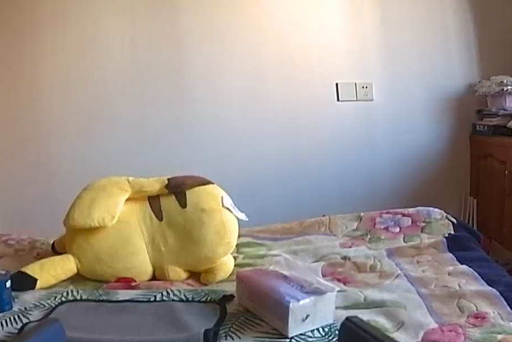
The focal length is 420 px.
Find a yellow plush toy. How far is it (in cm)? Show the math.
Pixel: (169, 228)
Endpoints: (126, 177), (130, 277)
Apparent span = sqrt((130 - 126)**2 + (277 - 177)**2) = 100 px
Actual span ~ 21.4 cm
Depth = focal length * actual span / apparent span = 420 * 21.4 / 100 = 89.9 cm
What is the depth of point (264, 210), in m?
1.863
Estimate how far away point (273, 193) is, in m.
1.838
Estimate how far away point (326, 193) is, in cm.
180.4
